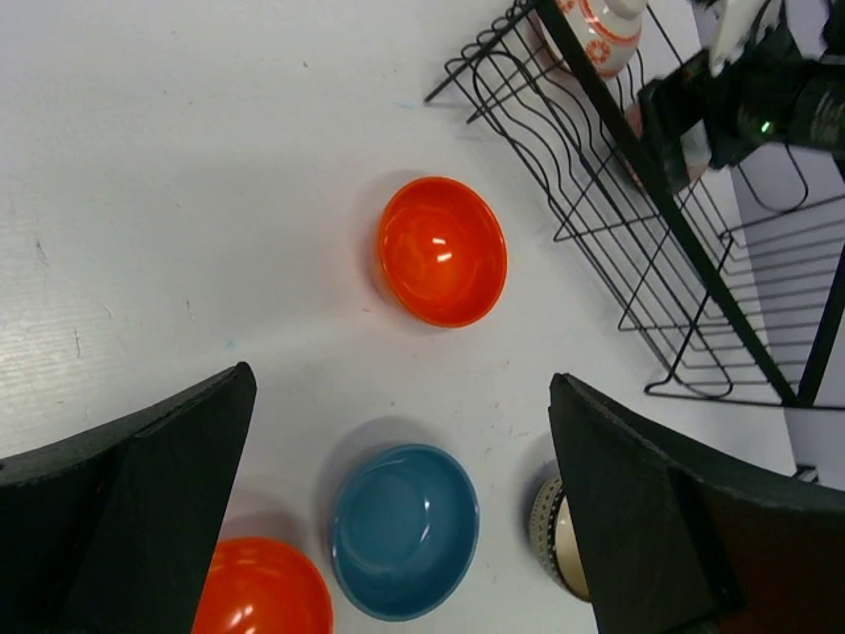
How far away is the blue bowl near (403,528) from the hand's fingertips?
Around 279 mm.
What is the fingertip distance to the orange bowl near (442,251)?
Around 272 mm.
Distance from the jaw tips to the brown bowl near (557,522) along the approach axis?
Around 56 mm.
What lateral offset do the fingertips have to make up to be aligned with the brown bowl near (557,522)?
Right by 113 mm.
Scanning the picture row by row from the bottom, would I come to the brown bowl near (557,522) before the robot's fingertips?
Yes.
